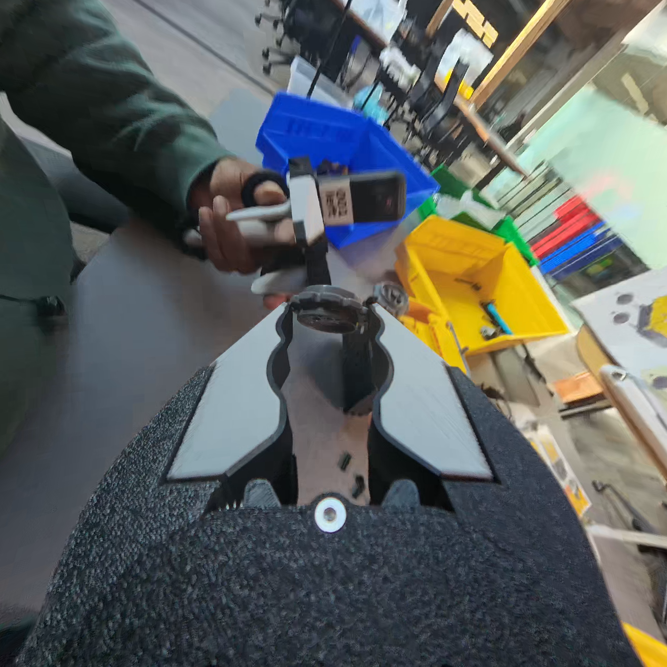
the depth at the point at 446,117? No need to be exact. approx. 11 ft
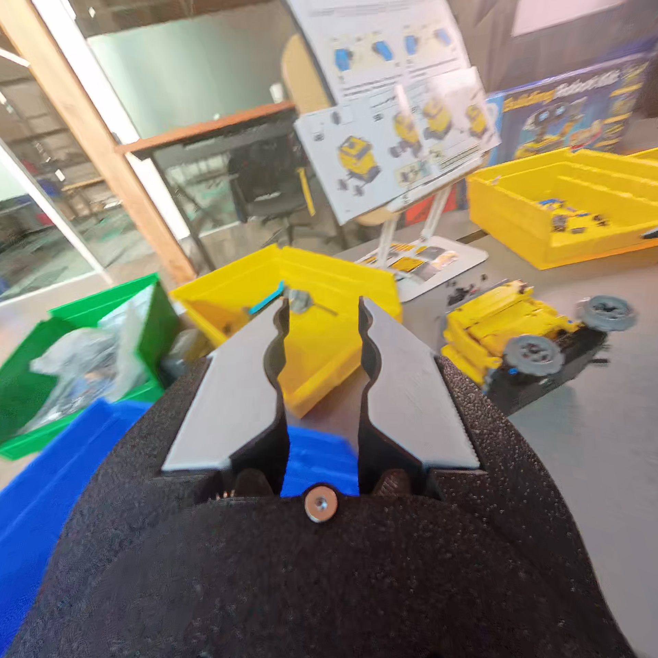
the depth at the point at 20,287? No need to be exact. approx. 12 ft
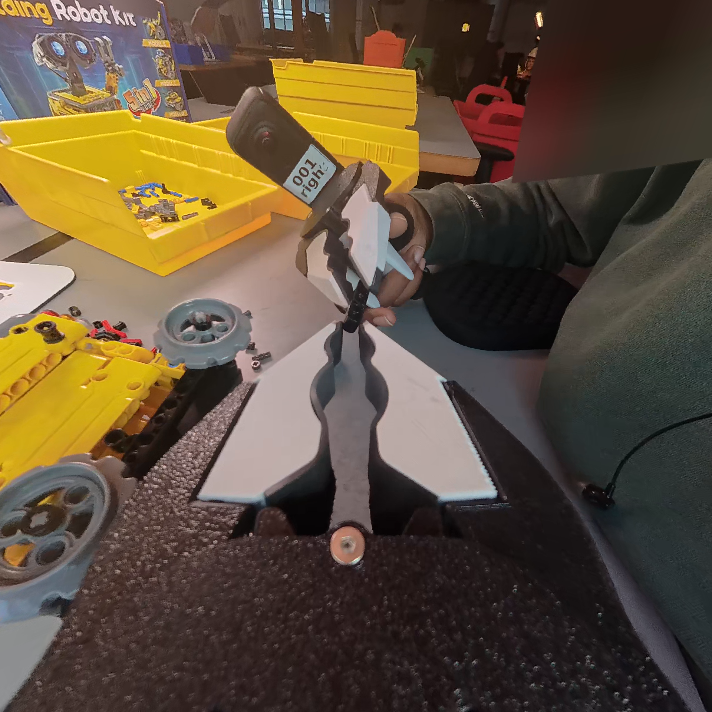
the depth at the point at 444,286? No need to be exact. approx. 1 ft
